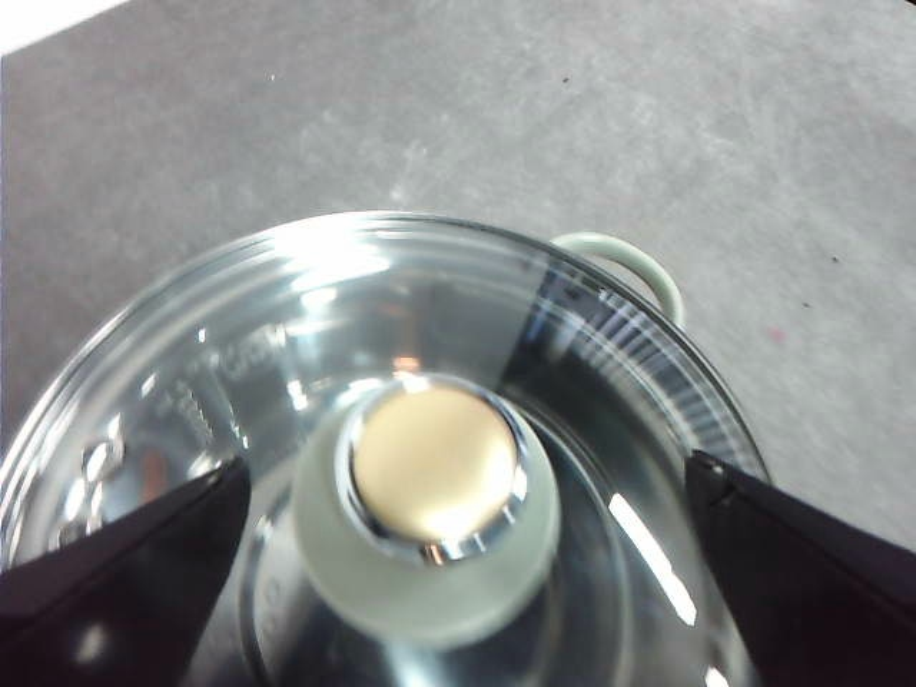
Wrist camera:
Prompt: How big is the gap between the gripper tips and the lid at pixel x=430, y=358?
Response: approx. 15.3 centimeters

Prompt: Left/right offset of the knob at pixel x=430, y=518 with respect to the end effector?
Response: left: 0.9 centimeters

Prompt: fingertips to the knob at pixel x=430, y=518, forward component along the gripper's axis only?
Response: approx. 0.9 centimeters

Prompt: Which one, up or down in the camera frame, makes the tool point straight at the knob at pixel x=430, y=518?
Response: down

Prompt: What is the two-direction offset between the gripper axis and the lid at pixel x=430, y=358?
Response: left: 1.7 centimeters, down: 3.3 centimeters

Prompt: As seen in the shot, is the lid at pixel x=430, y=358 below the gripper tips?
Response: no

